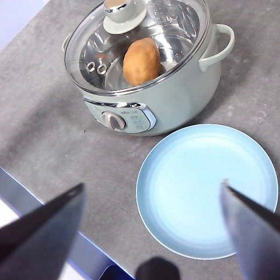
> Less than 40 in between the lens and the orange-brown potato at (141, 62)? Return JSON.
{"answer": true}
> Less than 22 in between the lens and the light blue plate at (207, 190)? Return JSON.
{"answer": true}
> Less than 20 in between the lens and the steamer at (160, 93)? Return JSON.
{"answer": true}
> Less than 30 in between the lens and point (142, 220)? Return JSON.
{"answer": true}
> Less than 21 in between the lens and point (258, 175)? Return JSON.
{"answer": true}
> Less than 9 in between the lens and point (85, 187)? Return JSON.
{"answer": false}
